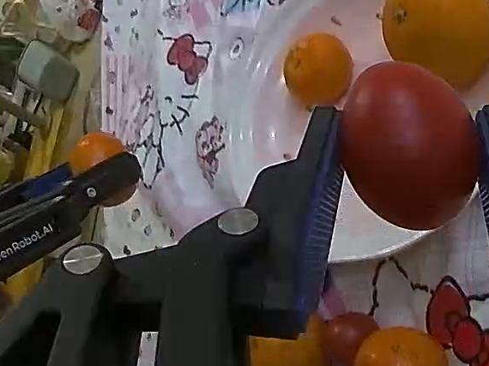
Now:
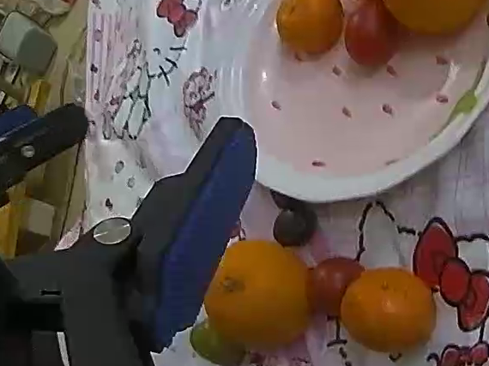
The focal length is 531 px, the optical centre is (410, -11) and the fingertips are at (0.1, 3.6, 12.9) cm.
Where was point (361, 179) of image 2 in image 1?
[374, 236]
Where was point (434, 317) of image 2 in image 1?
out of view
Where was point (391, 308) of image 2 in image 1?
out of view
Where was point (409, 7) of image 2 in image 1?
[416, 60]
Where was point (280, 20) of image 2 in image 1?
[288, 72]
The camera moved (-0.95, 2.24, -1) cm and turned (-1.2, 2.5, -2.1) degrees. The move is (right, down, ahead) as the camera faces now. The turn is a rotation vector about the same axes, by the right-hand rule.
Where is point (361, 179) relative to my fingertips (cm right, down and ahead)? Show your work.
Same point in image 1: (374, 236)
Lens distortion: too large to triangulate
Depth ~ 25.4 cm
Right of the camera ~ -2.4 cm
Down from the camera ~ 9.6 cm
From the fingertips = (right, down, depth) - fingertips = (-2.4, 9.6, 25.4) - (0.1, 3.6, 12.9) = (-2.5, 6.0, 12.5) cm
Between the fingers? no
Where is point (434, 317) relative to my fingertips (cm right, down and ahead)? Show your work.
Same point in image 1: out of view, so can't triangulate
Depth ~ 20.7 cm
Right of the camera ~ 1.1 cm
Down from the camera ~ 14.9 cm
From the fingertips = (right, down, depth) - fingertips = (1.1, 14.9, 20.7) - (0.1, 3.6, 12.9) = (1.0, 11.3, 7.8) cm
Between the fingers? no
